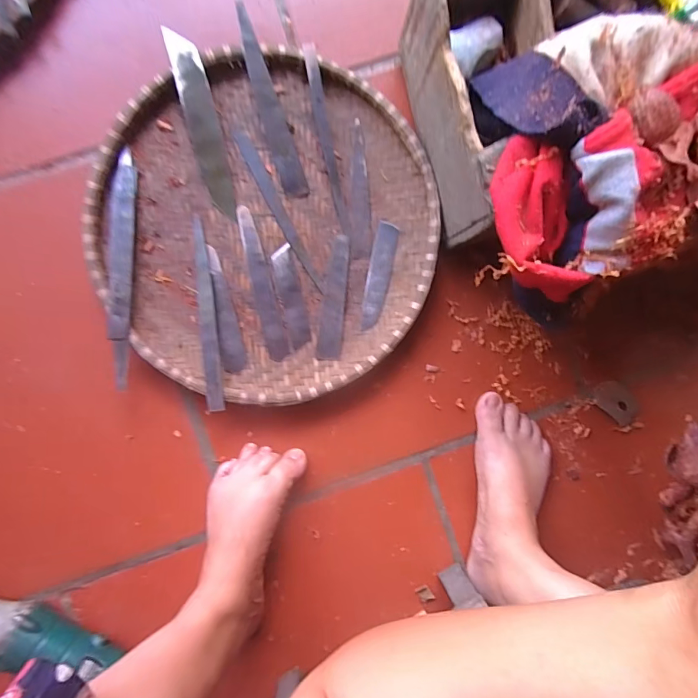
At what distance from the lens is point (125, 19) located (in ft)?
1.32

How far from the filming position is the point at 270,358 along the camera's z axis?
1.401 ft

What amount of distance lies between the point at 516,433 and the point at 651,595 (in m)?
0.28

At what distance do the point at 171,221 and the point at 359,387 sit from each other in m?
0.26

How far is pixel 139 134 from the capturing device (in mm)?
399

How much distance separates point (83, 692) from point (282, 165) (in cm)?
42.2

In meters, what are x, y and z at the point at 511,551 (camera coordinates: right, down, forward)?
(0.150, 0.187, 0.377)

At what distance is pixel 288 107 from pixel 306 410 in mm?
312

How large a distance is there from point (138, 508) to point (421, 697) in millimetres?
341

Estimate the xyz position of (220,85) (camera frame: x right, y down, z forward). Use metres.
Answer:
(-0.128, -0.263, 0.408)

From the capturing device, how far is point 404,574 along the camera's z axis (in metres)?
0.45

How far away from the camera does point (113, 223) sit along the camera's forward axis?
396 mm

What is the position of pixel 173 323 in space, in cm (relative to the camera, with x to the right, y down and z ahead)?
(-18.0, -2.6, 41.9)

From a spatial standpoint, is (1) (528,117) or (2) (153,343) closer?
(1) (528,117)

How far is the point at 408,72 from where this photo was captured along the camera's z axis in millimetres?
401

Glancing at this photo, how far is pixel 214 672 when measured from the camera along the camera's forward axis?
32.0 centimetres

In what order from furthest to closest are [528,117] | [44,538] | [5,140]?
[44,538]
[5,140]
[528,117]

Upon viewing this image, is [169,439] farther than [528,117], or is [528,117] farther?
[169,439]

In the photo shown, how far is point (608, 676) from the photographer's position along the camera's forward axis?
14.6 centimetres

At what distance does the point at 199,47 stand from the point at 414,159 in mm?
236

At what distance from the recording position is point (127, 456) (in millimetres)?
419

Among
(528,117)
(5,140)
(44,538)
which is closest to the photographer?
(528,117)

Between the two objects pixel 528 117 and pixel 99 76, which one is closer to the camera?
pixel 528 117
